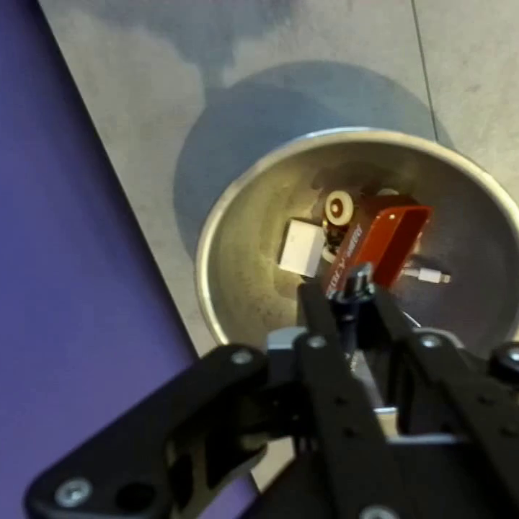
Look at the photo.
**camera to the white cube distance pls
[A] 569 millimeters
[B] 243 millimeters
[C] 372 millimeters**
C

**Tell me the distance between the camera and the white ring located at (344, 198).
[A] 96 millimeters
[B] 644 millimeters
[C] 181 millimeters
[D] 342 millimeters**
D

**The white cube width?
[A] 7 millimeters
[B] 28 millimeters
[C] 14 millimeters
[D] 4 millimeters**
B

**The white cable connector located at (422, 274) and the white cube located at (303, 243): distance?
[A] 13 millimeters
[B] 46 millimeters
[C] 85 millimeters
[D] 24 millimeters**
C

